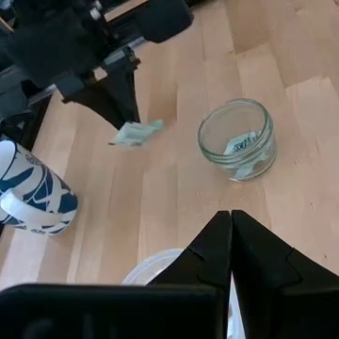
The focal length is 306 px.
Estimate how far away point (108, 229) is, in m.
0.352
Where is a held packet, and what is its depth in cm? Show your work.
Position in the image: (136, 133)
Endpoints: (136, 123), (137, 145)
Span in the image = sqrt((137 - 136)^2 + (145 - 123)^2) = 22 px
Real span: about 2.3 cm
Depth = focal length * real span / span in the image = 306 * 2.3 / 22 = 32.0 cm
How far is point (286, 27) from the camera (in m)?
0.414
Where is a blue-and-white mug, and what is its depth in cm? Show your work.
Position in the image: (19, 189)
Endpoints: (1, 221), (41, 162)
Span in the image = sqrt((41 - 1)^2 + (221 - 162)^2) = 71 px
Real span: about 7.6 cm
Depth = focal length * real span / span in the image = 306 * 7.6 / 71 = 32.8 cm
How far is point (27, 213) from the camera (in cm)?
32.0
